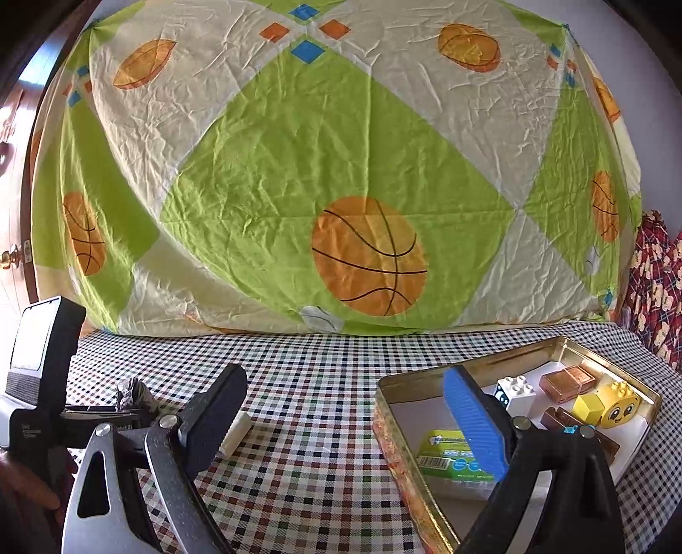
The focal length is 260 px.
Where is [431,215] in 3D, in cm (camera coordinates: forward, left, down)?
(32.9, -11.8, -10.5)

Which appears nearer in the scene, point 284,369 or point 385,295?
point 284,369

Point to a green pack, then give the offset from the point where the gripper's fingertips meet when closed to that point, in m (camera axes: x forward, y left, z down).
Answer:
(447, 452), offset (0.015, -0.069, 0.071)

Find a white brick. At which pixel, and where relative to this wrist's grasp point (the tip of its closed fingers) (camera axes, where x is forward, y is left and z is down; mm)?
(515,390), offset (61, -156, 52)

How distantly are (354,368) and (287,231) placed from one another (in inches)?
7.67

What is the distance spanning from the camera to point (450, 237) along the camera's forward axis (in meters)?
0.339

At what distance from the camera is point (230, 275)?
0.352 m

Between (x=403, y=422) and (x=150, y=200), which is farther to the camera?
(x=150, y=200)

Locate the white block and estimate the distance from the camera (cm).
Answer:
(237, 433), 19.2 cm

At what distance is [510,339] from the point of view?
1.223 ft

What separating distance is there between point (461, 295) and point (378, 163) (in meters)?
0.222

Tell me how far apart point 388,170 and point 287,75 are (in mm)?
200

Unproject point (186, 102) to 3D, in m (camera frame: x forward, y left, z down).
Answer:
(0.253, 0.229, -0.280)

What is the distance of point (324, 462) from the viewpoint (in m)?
0.185

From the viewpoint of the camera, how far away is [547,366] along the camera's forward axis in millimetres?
269

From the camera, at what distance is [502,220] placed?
0.336 meters

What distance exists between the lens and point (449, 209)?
0.328 m

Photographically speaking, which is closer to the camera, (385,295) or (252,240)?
(252,240)

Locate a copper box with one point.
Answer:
(566, 382)

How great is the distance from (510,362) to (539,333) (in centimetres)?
20.6

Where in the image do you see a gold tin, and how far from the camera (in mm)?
(426, 375), 230 mm

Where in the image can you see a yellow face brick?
[617, 407]

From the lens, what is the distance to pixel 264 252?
1.088 feet
